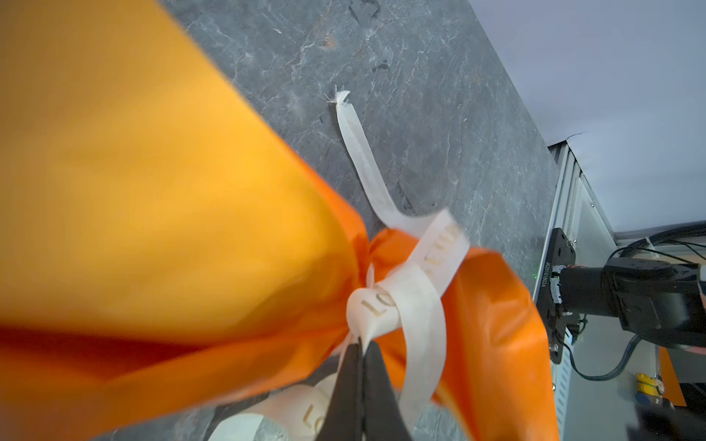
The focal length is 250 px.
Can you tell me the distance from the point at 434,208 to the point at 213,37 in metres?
0.239

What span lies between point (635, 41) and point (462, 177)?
1.252ft

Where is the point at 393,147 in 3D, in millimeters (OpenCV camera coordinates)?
(37, -66, 256)

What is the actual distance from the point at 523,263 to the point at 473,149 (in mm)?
170

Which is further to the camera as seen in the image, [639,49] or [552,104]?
[552,104]

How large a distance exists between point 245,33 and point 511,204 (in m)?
0.376

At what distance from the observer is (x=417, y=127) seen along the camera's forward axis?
0.919ft

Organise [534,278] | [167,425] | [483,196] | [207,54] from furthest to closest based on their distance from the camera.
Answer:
[534,278] > [483,196] > [207,54] > [167,425]

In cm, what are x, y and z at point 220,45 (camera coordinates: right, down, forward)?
(-9.9, -11.6, 17.9)

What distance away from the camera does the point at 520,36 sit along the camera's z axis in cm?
45.2

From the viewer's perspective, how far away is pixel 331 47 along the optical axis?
0.766 feet

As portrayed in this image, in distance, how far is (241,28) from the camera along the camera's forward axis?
0.190 meters

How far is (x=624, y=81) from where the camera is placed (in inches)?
16.77

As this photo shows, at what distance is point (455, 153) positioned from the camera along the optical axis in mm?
310

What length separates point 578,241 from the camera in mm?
479

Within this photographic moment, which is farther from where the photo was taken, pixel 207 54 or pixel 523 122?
pixel 523 122

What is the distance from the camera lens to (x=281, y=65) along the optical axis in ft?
0.665
